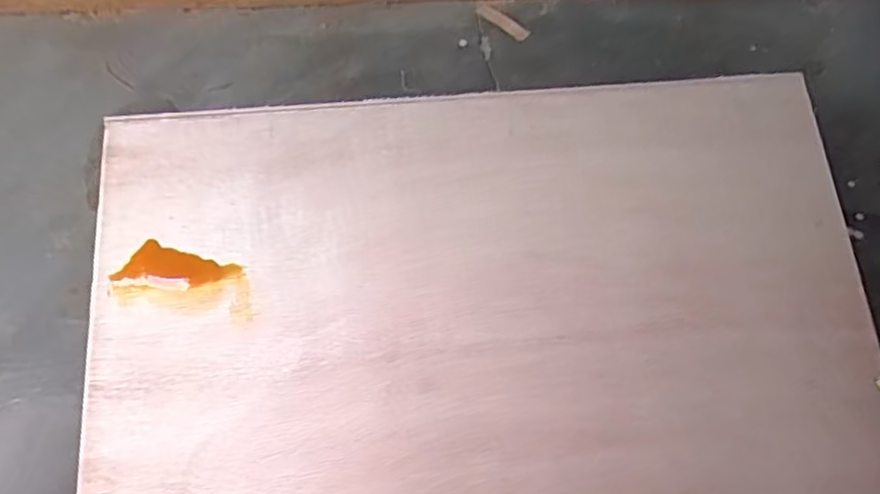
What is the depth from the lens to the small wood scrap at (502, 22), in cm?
87.2
